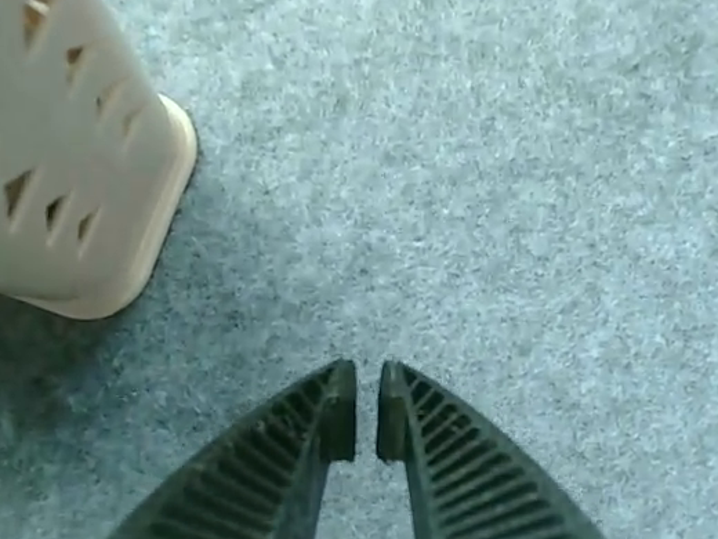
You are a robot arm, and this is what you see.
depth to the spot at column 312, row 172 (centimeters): 19.6
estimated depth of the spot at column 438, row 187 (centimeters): 19.8
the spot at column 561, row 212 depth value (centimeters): 19.9
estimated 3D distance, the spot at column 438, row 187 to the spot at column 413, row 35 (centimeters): 5.2
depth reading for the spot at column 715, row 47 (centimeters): 21.0
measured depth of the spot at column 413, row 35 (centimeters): 20.5
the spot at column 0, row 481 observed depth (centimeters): 18.0
